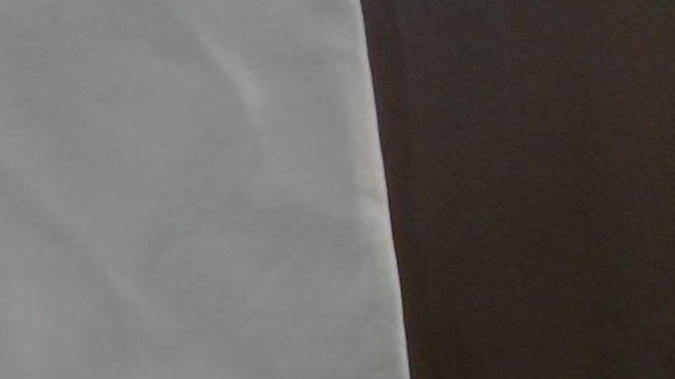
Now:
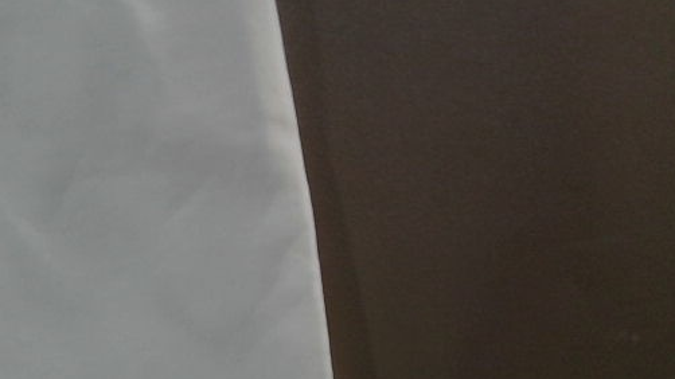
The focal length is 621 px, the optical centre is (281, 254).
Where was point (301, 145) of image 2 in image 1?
[390, 218]
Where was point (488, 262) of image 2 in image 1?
[566, 337]
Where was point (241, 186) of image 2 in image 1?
[332, 253]
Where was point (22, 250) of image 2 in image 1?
[120, 303]
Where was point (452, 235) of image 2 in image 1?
[532, 310]
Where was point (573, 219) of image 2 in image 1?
[649, 300]
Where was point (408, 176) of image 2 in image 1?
[491, 252]
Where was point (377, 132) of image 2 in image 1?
[463, 209]
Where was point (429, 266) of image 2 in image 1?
[509, 338]
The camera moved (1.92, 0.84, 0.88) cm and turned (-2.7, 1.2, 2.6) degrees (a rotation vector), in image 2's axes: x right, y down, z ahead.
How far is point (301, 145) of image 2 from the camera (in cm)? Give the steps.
Same point in image 1: (390, 218)
Lens distortion: small
With the camera's turn undone = (390, 218) rotated by (2.7, -1.2, -2.6) degrees = (375, 184)
Disparity in x = 375 − 301 = 74 px
Pixels from centre = 375 − 281 = 94 px
Depth = (focal length × move right − pixels from centre × move ahead) / disparity = (621 × 1.92 − 94 × 0.88) / 74 = (1192.32 − 82.72) / 74 = 1109.6 / 74 = 15.0 cm
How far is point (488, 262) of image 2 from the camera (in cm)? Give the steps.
Same point in image 1: (566, 337)
Lens distortion: small
With the camera's turn undone = (566, 337) rotated by (2.7, -1.2, -2.6) degrees = (552, 294)
Disparity in x = 552 − 488 = 64 px
Pixels from centre = 552 − 281 = 271 px
Depth = (focal length × move right − pixels from centre × move ahead) / disparity = (621 × 1.92 − 271 × 0.88) / 64 = (1192.32 − 238.48) / 64 = 953.84 / 64 = 14.9 cm
